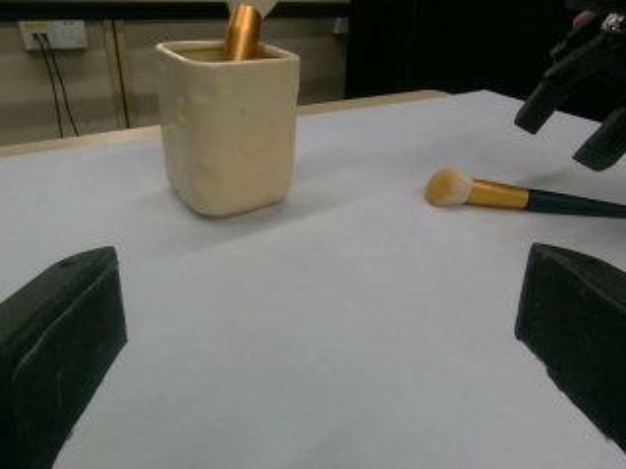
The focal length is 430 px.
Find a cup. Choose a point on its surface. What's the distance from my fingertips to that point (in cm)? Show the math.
Where the fingertips would meet: at (314, 262), depth ≈ 11.4 cm
Cup: at (225, 126), depth ≈ 26.9 cm
Forward = object depth - fingertip depth = 26.9 - 11.4 = 15.5 cm
Right of the fingertips ≈ -4.3 cm
Down from the fingertips ≈ -7.6 cm
Total distance = sqrt(forward^2 + right^2 + down^2) = sqrt(15.5^2 + (-4.3)^2 + (-7.6)^2) = 17.8 cm
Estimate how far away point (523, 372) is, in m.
0.204
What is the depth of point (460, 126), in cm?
53.0
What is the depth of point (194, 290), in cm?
24.3
